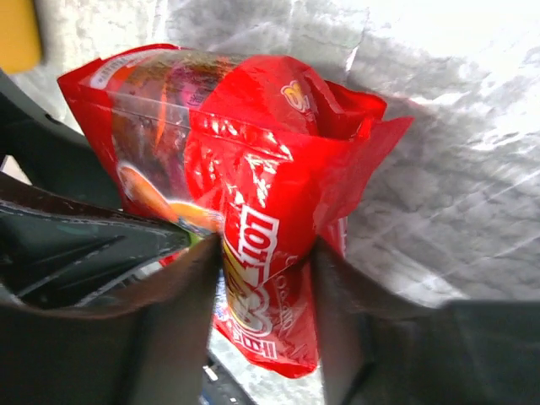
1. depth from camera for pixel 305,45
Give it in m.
Approximately 0.147m
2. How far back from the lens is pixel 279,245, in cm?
Approximately 11.2cm
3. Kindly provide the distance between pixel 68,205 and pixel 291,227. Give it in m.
Approximately 0.105m
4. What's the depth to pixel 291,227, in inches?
Approximately 4.2in
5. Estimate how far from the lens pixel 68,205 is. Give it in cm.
Approximately 14.6cm
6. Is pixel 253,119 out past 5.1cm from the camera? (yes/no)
Yes
